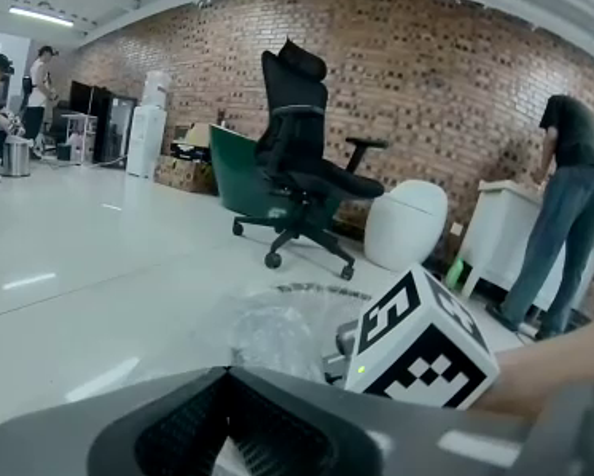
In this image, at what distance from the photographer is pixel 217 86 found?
2.333 metres

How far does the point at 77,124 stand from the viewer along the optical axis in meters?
2.566

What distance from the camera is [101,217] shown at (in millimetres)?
913

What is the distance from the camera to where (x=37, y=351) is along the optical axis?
0.234m

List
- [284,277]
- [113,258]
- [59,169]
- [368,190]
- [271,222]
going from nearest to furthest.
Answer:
1. [113,258]
2. [284,277]
3. [368,190]
4. [271,222]
5. [59,169]

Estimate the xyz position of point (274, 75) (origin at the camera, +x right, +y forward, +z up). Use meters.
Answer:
(-0.075, 1.124, 0.829)

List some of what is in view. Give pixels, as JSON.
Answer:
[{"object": "bag-covered basket", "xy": [284, 325]}]

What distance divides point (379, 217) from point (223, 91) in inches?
81.84

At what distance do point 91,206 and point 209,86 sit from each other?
2045 millimetres

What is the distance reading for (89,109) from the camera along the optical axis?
2.531m

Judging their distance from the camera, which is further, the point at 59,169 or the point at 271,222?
the point at 59,169

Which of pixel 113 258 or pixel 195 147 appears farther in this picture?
pixel 195 147

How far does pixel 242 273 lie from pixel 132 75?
3.767 m

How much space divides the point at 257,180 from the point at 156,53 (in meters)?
2.701

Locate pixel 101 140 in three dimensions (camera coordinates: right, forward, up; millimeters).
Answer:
(-2575, 2487, 1421)

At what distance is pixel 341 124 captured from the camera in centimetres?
208.4

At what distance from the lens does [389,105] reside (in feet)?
6.389

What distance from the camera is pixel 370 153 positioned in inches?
81.11
